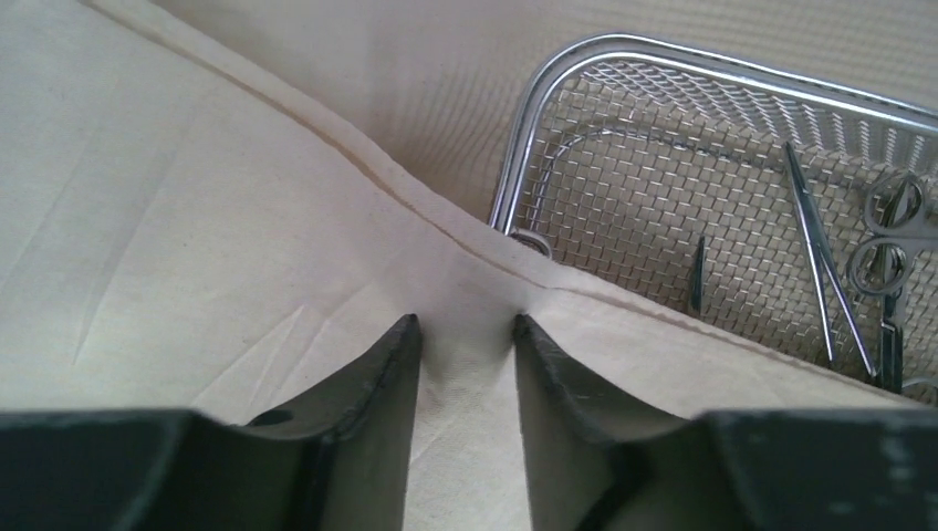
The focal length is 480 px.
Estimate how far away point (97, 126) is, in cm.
18.1
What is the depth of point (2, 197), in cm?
18.8
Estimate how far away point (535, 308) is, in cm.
15.3
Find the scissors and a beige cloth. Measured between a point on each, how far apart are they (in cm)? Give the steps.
Scissors: pixel (909, 237), depth ≈ 20.3 cm
Beige cloth: pixel (226, 240), depth ≈ 19.5 cm
Difference across the image ≈ 29.0 cm
Depth difference = 20.3 - 19.5 = 0.8 cm
Total distance = √(difference across the image² + depth difference²) = √(29.0² + 0.8²) = 29.0 cm
